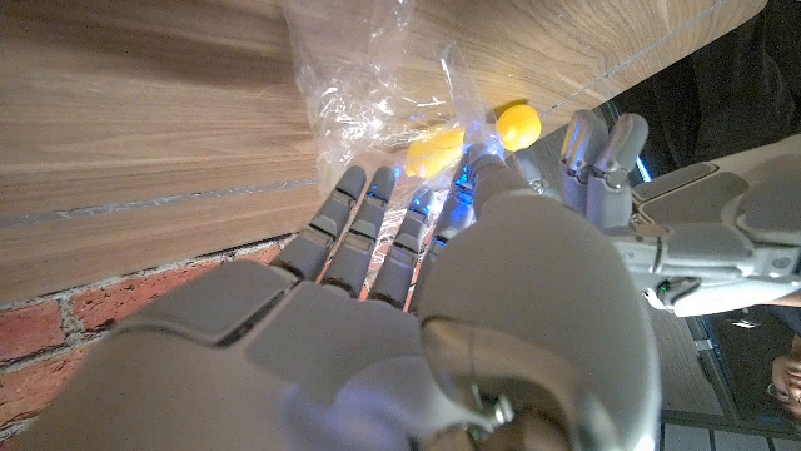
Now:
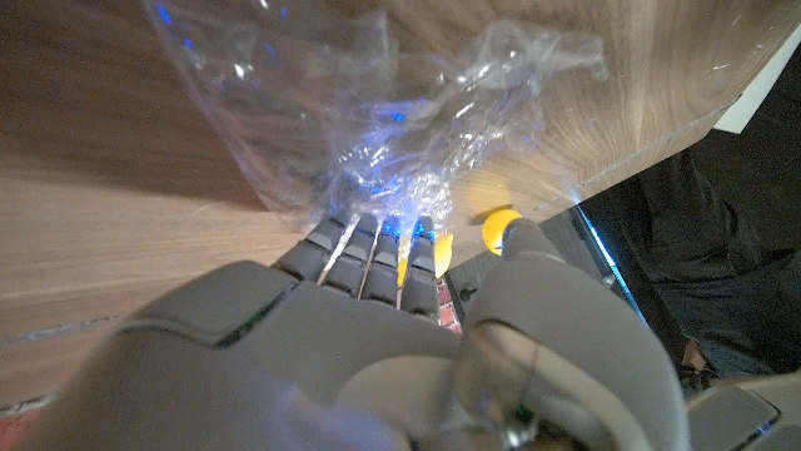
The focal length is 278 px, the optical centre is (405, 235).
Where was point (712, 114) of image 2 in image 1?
out of view
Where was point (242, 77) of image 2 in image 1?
out of view
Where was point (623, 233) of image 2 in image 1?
[665, 139]
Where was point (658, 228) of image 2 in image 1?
[705, 130]
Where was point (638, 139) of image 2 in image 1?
[667, 16]
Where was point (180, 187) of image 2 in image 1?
[255, 72]
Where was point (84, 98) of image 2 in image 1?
out of view
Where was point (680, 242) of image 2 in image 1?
[726, 144]
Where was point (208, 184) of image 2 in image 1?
[272, 70]
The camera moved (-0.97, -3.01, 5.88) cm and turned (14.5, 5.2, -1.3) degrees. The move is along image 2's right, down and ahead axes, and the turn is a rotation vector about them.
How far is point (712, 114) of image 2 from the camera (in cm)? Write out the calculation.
Same point in image 1: out of view, so can't triangulate
Depth ≈ 37.9 cm
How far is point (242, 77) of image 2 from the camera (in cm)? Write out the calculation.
Same point in image 1: out of view, so can't triangulate
Depth ≈ 8.3 cm
